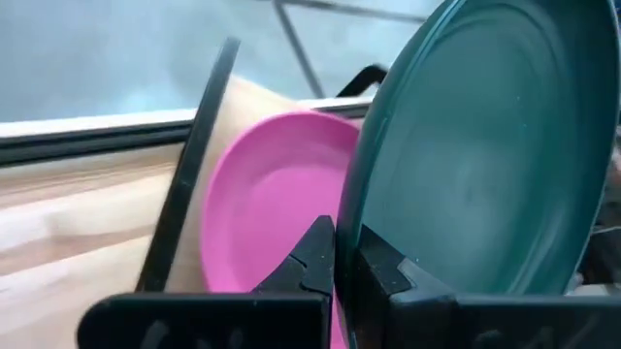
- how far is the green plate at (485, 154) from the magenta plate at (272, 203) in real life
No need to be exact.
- 13 centimeters
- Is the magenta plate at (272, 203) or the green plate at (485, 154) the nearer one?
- the green plate
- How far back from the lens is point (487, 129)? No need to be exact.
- 14 centimeters
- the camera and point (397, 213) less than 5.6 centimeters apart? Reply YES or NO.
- NO
